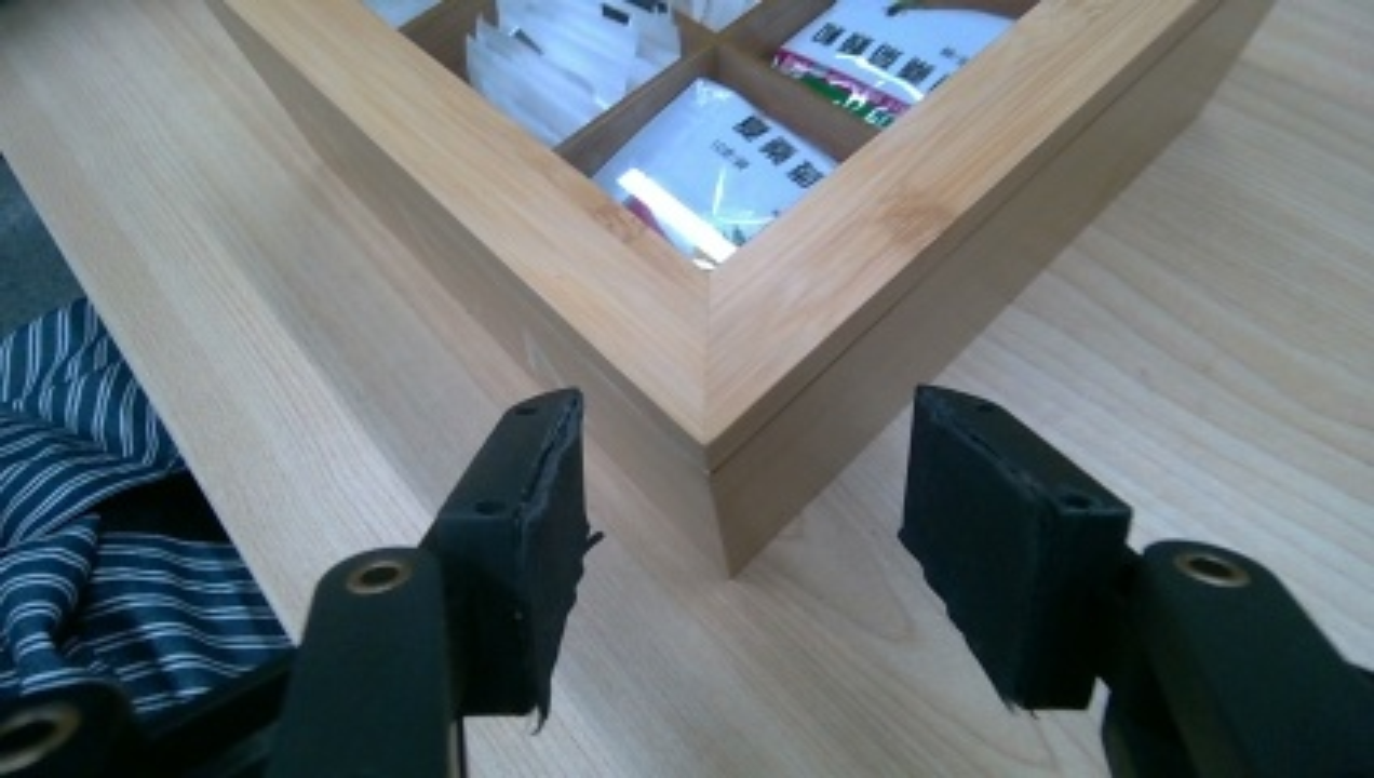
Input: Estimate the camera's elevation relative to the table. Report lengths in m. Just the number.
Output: 0.185
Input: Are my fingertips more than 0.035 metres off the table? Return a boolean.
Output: true
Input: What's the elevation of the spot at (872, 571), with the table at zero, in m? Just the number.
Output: 0.000
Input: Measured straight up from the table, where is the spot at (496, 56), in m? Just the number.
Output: 0.070
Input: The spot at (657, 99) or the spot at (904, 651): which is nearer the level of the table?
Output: spot at (904, 651)
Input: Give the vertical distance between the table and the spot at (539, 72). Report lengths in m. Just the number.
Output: 0.071
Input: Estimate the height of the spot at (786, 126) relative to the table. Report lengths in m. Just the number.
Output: 0.066
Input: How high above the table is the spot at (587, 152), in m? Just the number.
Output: 0.071
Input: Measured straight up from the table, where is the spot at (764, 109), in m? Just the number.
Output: 0.067
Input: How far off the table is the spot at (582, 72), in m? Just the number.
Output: 0.070
